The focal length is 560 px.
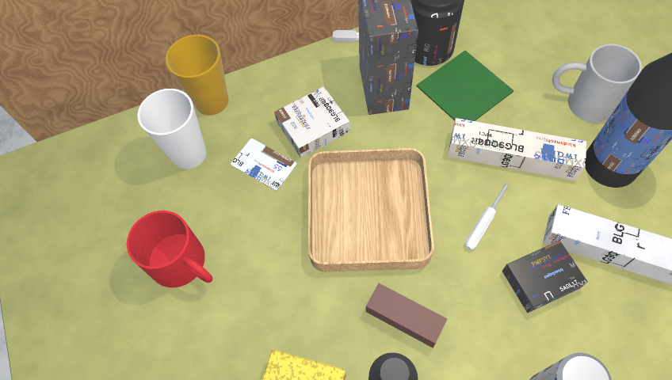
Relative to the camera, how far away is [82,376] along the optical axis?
28.08 inches

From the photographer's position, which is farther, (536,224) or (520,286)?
(536,224)

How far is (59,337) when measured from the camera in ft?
2.418

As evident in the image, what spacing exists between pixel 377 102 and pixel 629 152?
0.346m

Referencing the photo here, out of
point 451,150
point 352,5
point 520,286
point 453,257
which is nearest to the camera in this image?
point 520,286

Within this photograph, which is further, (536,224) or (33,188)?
(33,188)

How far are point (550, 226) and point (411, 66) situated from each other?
0.284 metres

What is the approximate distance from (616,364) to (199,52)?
2.320 ft

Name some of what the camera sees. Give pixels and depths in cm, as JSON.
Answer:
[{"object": "box", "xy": [387, 53], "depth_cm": 74.7}, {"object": "card", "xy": [264, 164], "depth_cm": 83.9}, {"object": "plug", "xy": [345, 36], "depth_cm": 92.7}, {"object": "tile", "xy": [464, 88], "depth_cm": 88.0}]

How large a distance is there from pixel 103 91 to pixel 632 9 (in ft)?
3.263

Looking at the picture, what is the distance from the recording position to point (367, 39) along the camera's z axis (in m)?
0.738

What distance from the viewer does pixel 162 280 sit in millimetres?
733

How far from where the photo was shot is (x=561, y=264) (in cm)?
71.9

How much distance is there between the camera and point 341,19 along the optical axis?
1246mm

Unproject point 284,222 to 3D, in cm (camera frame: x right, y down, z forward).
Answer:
(-7.3, 4.5, 79.6)

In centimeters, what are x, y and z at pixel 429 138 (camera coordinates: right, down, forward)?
(14.1, -7.7, 84.6)

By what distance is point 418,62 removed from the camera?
90.0 centimetres

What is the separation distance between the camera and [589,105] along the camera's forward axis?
0.817 metres
